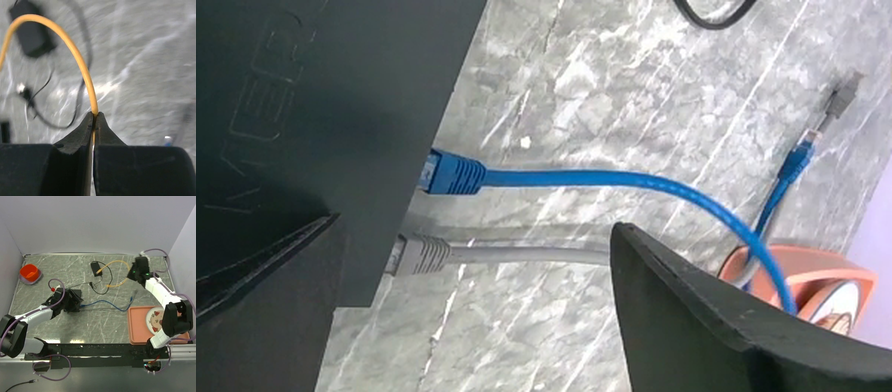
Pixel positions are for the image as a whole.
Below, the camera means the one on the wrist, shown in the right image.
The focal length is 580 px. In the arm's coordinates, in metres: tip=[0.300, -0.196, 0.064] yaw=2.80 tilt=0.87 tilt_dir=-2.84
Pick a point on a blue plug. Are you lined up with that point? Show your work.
Blue plug: pixel (452, 172)
Where the gripper would land if lowered straight down: (412, 198)
Error right in the picture: about 0.022 m
Error up in the picture: about -0.001 m
Picture right, in the arm's axes = (cos(yaw), sin(yaw)) = (cos(2.80), sin(2.80)) = (-0.942, 0.335)
Picture up, in the arm's axes = (-sin(yaw), cos(yaw)) = (-0.335, -0.942)
Move = error right * picture right + error up * picture up = 0.022 * (-0.942, 0.335) + (-0.001) * (-0.335, -0.942) = (-0.020, 0.008) m
Target = tip + move = (0.300, -0.196) + (-0.020, 0.008) = (0.280, -0.188) m
Length of the move = sqrt((-0.020)^2 + 0.008^2) = 0.022 m
Lined up (within 0.02 m)? 0.022 >= 0.02, so no
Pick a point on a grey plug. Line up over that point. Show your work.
Grey plug: pixel (418, 254)
Where the gripper would land if lowered straight down: (412, 198)
Error right in the picture: about 0.008 m
Error up in the picture: about -0.027 m
Picture right, in the arm's axes = (cos(yaw), sin(yaw)) = (cos(2.80), sin(2.80)) = (-0.942, 0.335)
Picture up, in the arm's axes = (-sin(yaw), cos(yaw)) = (-0.335, -0.942)
Move = error right * picture right + error up * picture up = 0.008 * (-0.942, 0.335) + (-0.027) * (-0.335, -0.942) = (0.002, 0.028) m
Target = tip + move = (0.300, -0.196) + (0.002, 0.028) = (0.302, -0.168) m
Length of the move = sqrt(0.002^2 + 0.028^2) = 0.028 m
Lined up before moving (within 0.02 m)? 0.028 >= 0.02, so no
